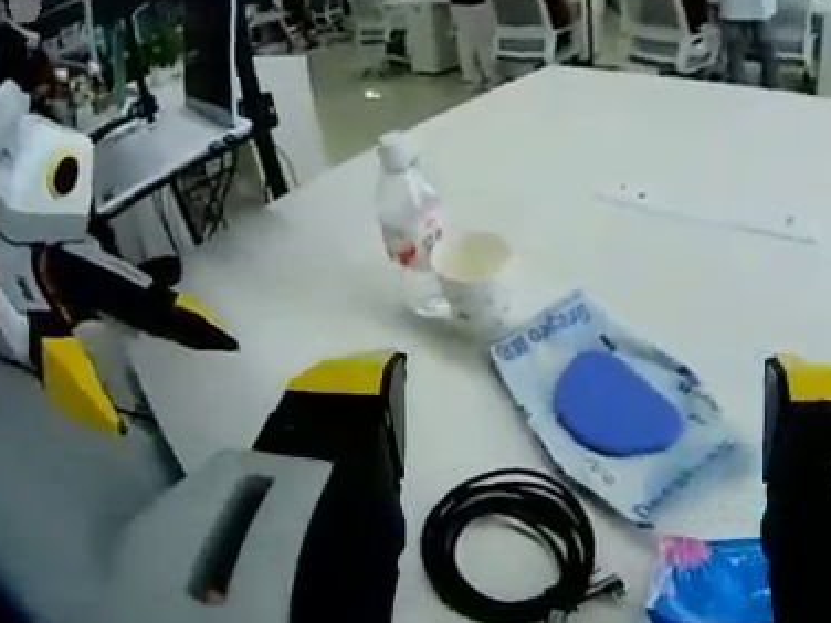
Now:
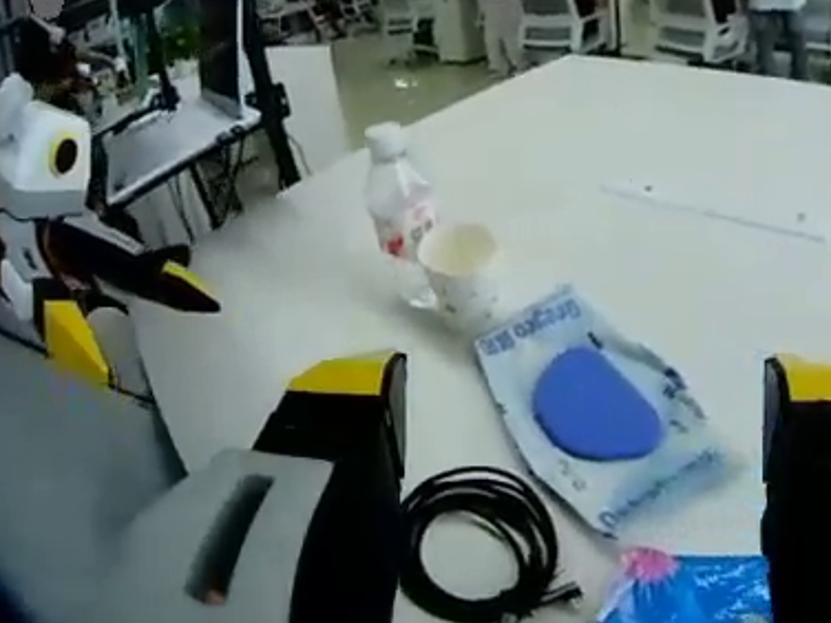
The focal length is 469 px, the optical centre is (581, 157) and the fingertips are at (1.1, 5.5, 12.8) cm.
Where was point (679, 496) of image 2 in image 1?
[707, 483]
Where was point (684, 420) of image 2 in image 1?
[702, 414]
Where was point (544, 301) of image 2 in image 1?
[556, 306]
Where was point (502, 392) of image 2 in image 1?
[523, 395]
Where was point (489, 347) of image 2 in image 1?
[505, 353]
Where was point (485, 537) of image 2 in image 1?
[521, 539]
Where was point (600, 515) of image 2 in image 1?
[633, 507]
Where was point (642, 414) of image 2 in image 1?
[660, 410]
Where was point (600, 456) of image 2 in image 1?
[623, 451]
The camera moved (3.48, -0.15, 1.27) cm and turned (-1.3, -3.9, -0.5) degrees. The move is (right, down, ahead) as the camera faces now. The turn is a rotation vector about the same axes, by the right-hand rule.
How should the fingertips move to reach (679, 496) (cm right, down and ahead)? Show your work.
Match in image 1: (707, 483)
Lens distortion: too large to triangulate
Depth by eye ≈ 23.4 cm
Right of the camera ≈ 6.2 cm
Down from the camera ≈ 21.5 cm
From the fingertips = (right, down, depth) − fingertips = (6.2, 21.5, 23.4) − (1.1, 5.5, 12.8) = (5.1, 16.0, 10.6) cm
Would closing now pinch that exact spot? no
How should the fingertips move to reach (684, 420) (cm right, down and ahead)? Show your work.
Match in image 1: (702, 414)
Lens distortion: large, but it mostly cancels out here
With the camera's turn undone = (702, 414) rotated by (1.3, 3.9, 0.5) degrees = (733, 406)
Parallax in x = 733 − 684 = 49 px
Pixels from centre = 733 − 581 = 152 px
Depth = (focal length × move right − pixels from centre × move ahead) / parallax = (469 × 3.48 − 152 × 1.27) / 49 = (1632.12 − 193.04) / 49 = 1439.08 / 49 = 29.4 cm
Right of the camera ≈ 7.4 cm
Down from the camera ≈ 19.1 cm
From the fingertips = (right, down, depth) − fingertips = (7.4, 19.1, 29.4) − (1.1, 5.5, 12.8) = (6.3, 13.6, 16.6) cm
Would closing now pinch that exact spot? no
